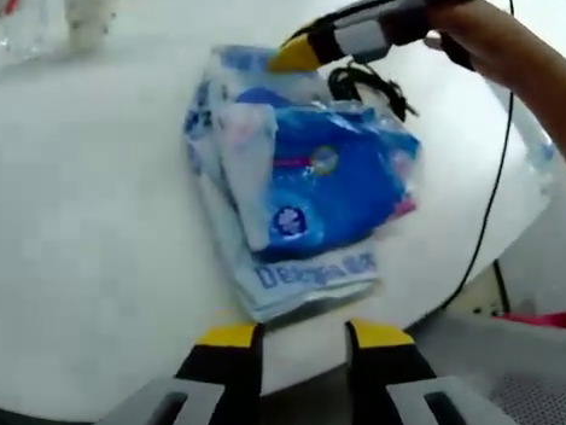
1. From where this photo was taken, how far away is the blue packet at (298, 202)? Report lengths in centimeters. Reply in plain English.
The blue packet at (298, 202) sits 14.5 centimeters from the camera.
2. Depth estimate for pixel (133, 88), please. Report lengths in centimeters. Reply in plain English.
Measured from the camera, pixel (133, 88) is 15.8 centimeters away.
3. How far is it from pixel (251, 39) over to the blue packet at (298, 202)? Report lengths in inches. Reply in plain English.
Measured point to point, pixel (251, 39) and the blue packet at (298, 202) are 8.4 inches apart.
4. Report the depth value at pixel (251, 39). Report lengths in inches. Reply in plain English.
Relative to the camera, pixel (251, 39) sits at a depth of 9.3 inches.
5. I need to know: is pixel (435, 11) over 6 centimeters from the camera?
yes
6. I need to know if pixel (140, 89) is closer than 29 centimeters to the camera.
yes
